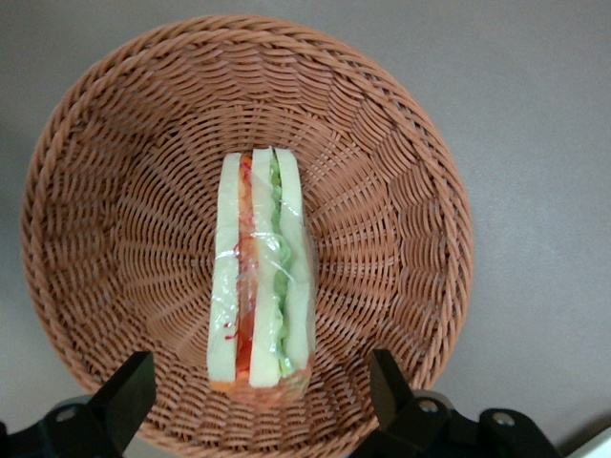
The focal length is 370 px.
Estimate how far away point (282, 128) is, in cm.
25.5
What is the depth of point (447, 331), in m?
0.224
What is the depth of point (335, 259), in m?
0.262
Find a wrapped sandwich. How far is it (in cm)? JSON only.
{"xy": [260, 272], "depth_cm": 18.8}
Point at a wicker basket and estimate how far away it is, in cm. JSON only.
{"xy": [401, 191], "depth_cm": 24.2}
